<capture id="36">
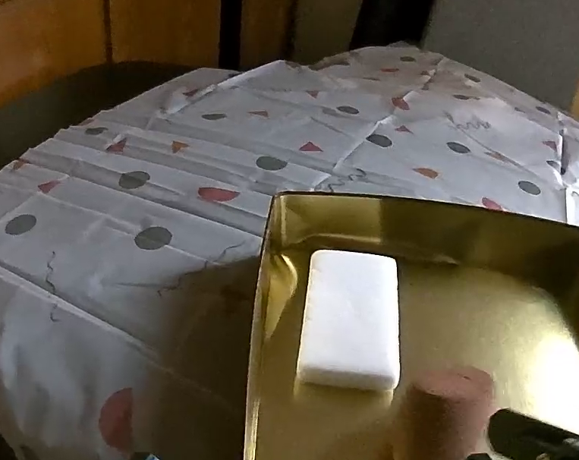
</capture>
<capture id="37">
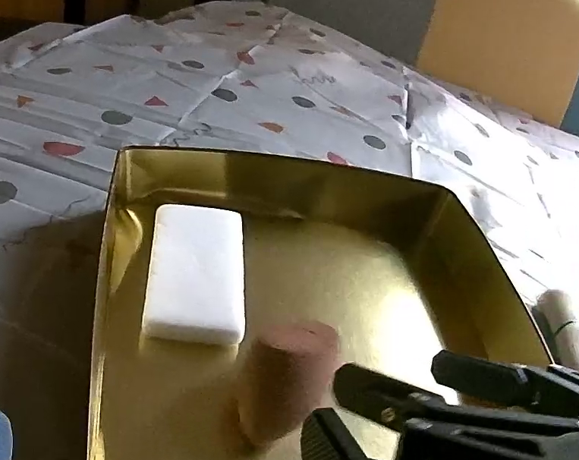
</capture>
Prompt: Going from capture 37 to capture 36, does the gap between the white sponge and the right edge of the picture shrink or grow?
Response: shrink

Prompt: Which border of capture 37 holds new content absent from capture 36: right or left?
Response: right

